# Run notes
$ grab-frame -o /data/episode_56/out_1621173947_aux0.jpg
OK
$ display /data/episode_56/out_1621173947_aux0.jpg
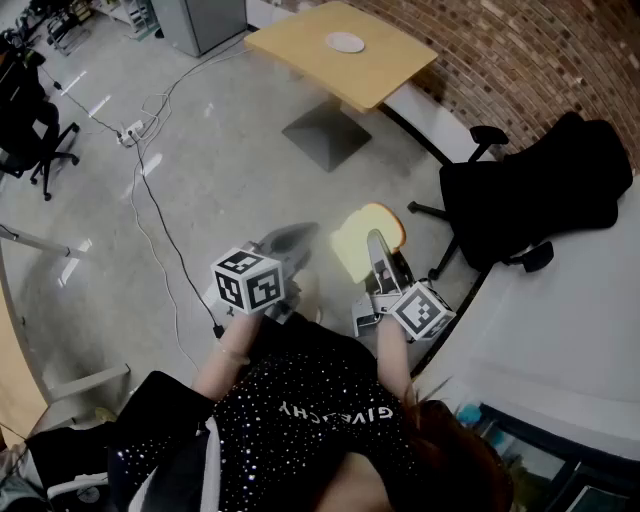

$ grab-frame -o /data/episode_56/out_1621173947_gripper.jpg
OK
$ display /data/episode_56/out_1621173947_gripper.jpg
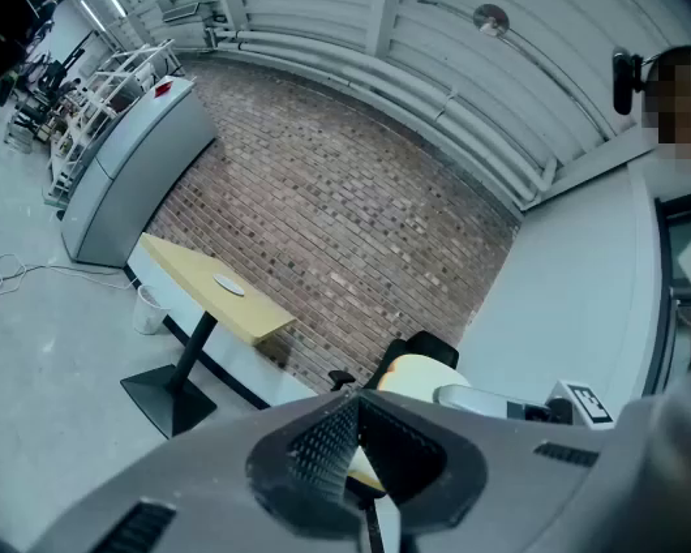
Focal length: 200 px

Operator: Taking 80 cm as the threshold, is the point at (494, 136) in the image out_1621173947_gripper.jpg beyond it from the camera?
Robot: yes
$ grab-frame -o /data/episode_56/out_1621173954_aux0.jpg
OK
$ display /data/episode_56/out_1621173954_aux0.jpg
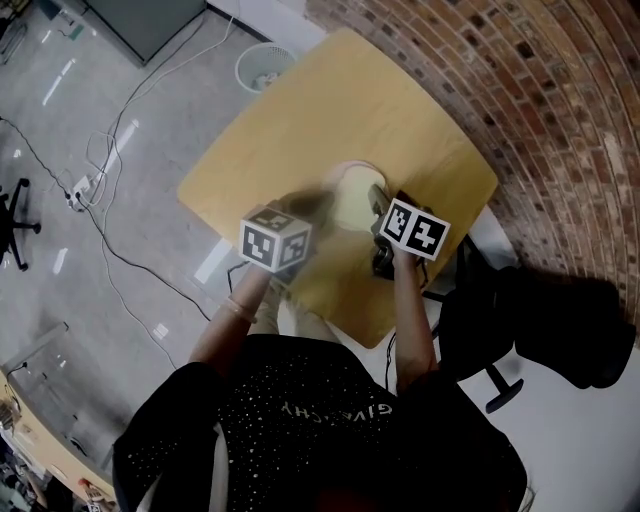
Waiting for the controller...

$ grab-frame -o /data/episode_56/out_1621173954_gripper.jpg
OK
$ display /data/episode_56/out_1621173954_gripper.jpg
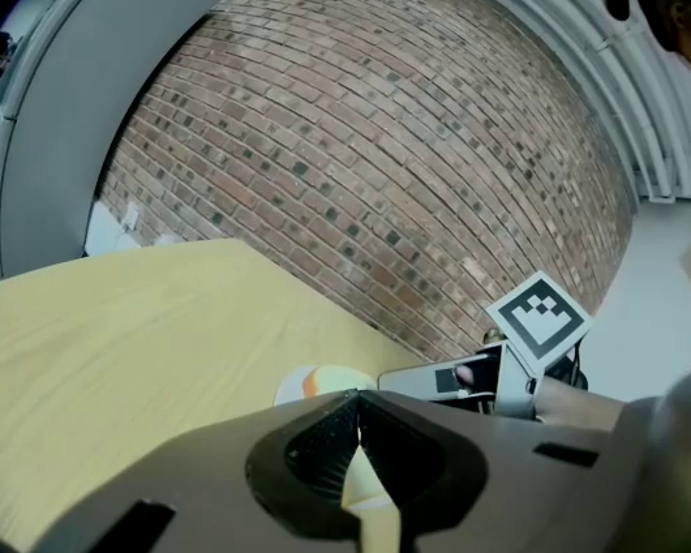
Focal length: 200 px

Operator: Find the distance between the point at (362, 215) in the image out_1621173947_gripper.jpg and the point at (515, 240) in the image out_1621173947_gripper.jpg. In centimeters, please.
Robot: 145 cm
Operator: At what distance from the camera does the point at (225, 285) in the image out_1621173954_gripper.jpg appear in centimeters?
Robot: 28 cm
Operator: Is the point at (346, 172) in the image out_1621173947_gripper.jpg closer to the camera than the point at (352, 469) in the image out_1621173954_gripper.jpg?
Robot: no
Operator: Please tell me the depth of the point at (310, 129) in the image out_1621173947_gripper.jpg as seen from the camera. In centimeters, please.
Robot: 156 cm
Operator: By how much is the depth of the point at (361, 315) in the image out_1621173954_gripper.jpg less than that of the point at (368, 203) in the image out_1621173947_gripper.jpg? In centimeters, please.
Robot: 75 cm
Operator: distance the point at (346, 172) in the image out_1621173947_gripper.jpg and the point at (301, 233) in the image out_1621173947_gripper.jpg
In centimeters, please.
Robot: 63 cm
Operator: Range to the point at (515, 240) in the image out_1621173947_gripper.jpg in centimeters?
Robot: 147 cm
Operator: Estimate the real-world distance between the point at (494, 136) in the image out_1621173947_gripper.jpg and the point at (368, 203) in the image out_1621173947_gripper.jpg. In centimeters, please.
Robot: 119 cm
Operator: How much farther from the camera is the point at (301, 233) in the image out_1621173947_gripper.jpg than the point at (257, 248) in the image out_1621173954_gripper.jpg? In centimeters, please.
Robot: 75 cm
